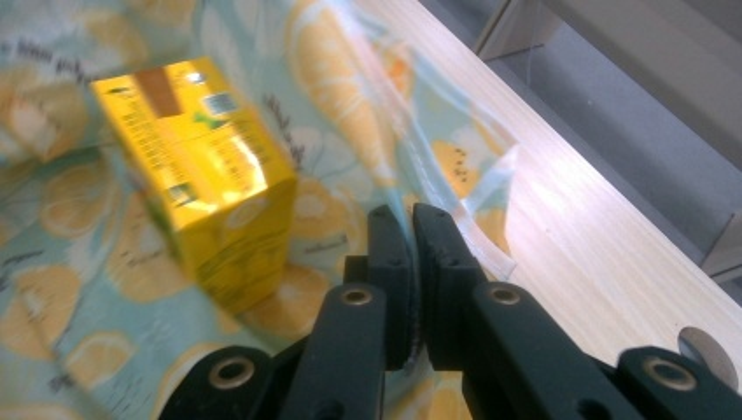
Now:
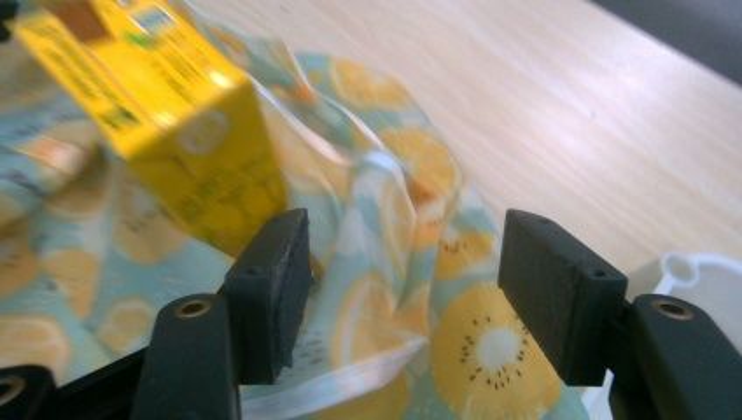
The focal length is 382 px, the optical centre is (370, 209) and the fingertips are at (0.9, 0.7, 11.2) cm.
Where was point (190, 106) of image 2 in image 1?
[243, 190]
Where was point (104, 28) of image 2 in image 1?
[174, 98]
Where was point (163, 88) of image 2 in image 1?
[222, 168]
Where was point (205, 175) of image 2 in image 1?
[229, 243]
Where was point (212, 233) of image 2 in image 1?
[212, 289]
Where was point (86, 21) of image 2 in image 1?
[160, 88]
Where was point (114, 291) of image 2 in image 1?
[94, 320]
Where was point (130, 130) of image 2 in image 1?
[185, 202]
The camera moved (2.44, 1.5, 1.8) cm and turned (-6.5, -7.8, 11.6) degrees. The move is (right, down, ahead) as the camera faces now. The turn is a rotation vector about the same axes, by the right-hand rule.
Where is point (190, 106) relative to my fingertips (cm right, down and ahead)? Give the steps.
In image 1: (243, 190)
Lens distortion: small
Corrected for the turn = (243, 190) rotated by (6.5, 7.8, -11.6) degrees = (292, 168)
Parallax in x = 292 - 190 = 102 px
Pixels from centre = 292 - 370 = -78 px
Depth = (focal length * move right - pixels from centre * move ahead) / parallax = (382 * 2.44 - (-78) * 1.8) / 102 = (932.08 - (-140.4)) / 102 = 1072.48 / 102 = 10.5 cm
Right of the camera = (x - centre x) * depth / focal length = (190 - 370) * 10.5 / 382 = -4.9 cm
Down from the camera = (y - centre y) * depth / focal length = (106 - 209) * 10.5 / 382 = -2.8 cm
Offset = (right, down, depth) - fingertips = (-4.9, -2.8, 10.5) - (0.9, 0.7, 11.2) = (-5.8, -3.5, -0.7) cm
Is that point where the fingertips would close? no
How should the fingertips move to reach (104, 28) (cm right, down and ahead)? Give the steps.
In image 1: (174, 98)
Lens distortion: small
Corrected for the turn = (174, 98) rotated by (6.5, 7.8, -11.6) degrees = (209, 94)
Parallax in x = 209 - 104 = 105 px
Pixels from centre = 209 - 370 = -161 px
Depth = (focal length * move right - pixels from centre * move ahead) / parallax = (382 * 2.44 - (-161) * 1.8) / 105 = (932.08 - (-289.8)) / 105 = 1221.88 / 105 = 11.6 cm
Right of the camera ~ -8.2 cm
Down from the camera ~ -5.6 cm
Offset = (right, down, depth) - fingertips = (-8.2, -5.6, 11.6) - (0.9, 0.7, 11.2) = (-9.1, -6.3, 0.4) cm
Is that point where the fingertips would close? no
